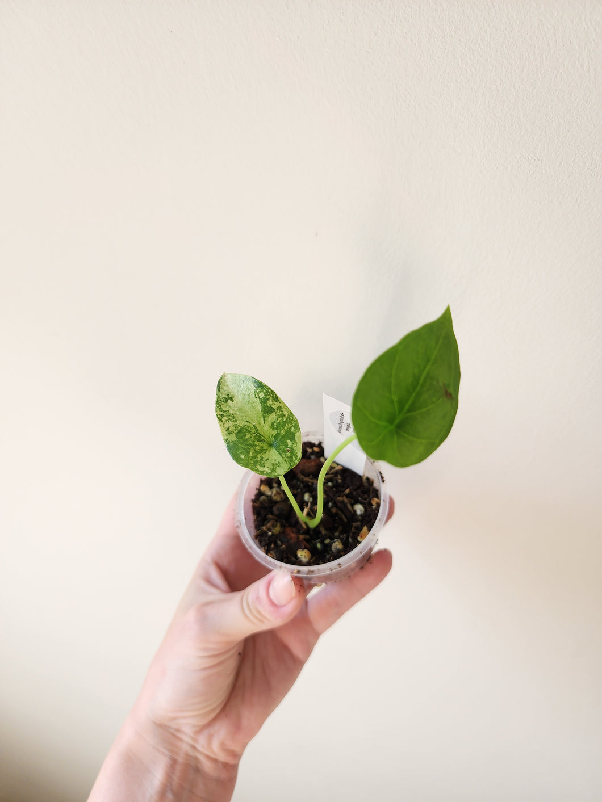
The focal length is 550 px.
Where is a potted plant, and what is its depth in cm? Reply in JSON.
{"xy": [318, 487], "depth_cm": 24.3}
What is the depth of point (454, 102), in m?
0.199
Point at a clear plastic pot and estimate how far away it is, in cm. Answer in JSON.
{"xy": [324, 568], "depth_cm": 25.8}
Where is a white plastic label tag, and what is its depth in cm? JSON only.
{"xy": [341, 434], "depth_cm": 26.0}
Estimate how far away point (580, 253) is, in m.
0.222
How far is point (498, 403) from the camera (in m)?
0.274
